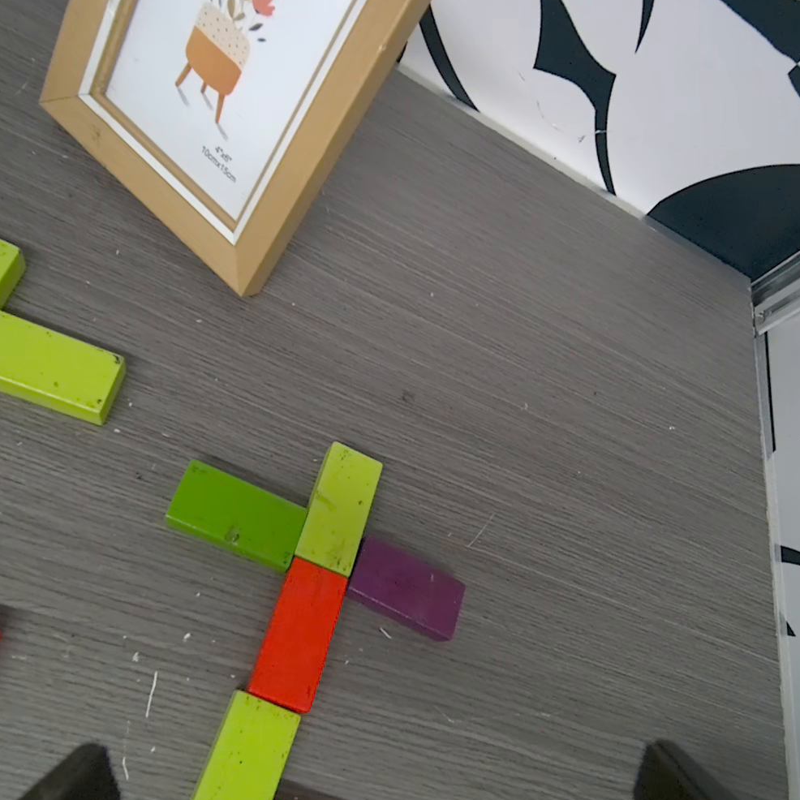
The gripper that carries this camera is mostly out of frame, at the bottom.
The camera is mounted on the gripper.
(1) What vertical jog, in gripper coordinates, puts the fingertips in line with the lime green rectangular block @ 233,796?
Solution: Down: 12.1 centimetres
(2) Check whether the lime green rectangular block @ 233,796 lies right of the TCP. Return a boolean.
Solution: False
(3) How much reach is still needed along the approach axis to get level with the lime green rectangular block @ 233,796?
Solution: ~7.5 centimetres
